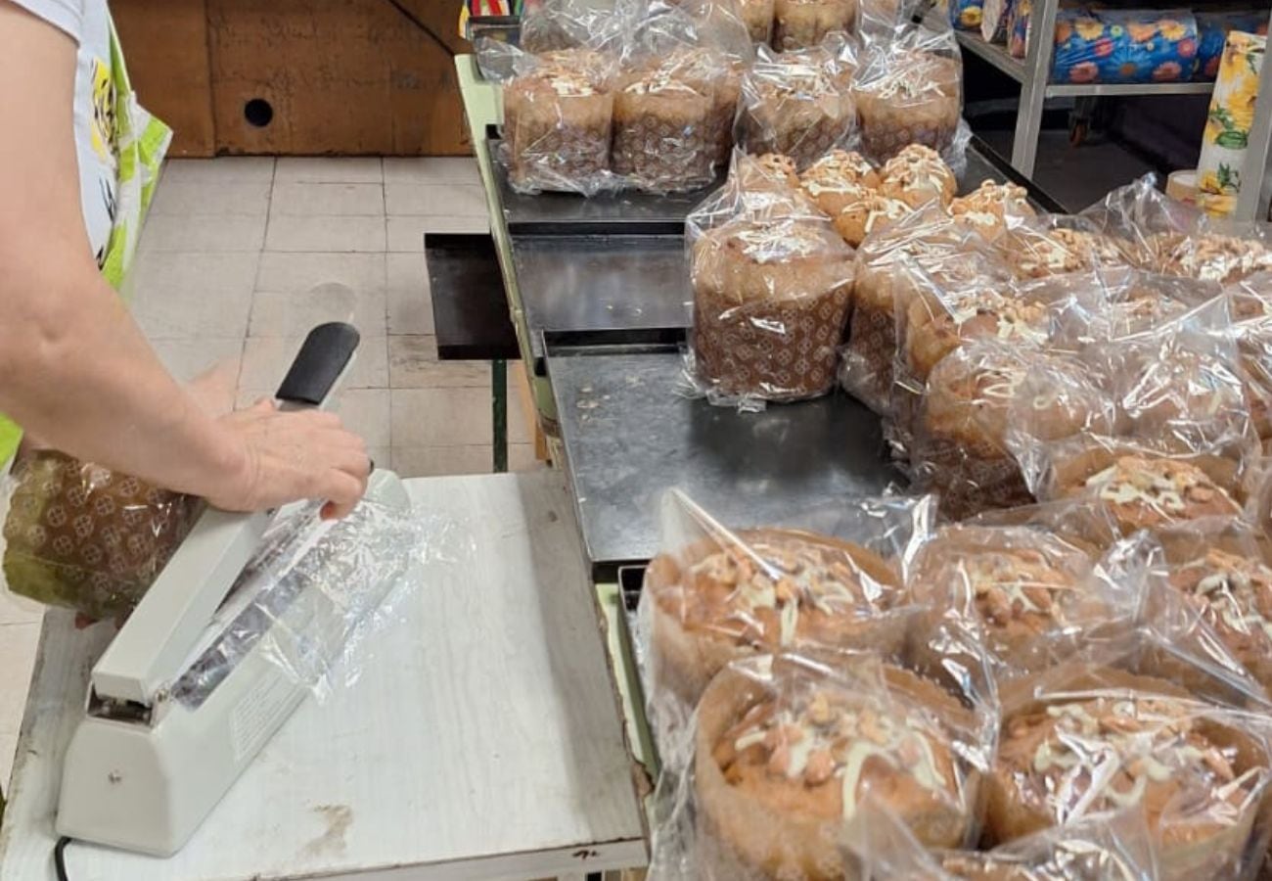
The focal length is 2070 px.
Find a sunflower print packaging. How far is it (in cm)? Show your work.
Position in the image: (1124, 46)
Edges: (1056, 49), (1197, 42)
Size in the image = sqrt((1197 - 1056)^2 + (49 - 42)^2) = 141 px
Physical size: about 25.0 cm
Distance = focal length * physical size / size in the image = 2070 * 25.0 / 141 = 367.0 cm
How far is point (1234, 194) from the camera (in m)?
3.349
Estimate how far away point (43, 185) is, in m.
1.830
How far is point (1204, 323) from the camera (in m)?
2.281
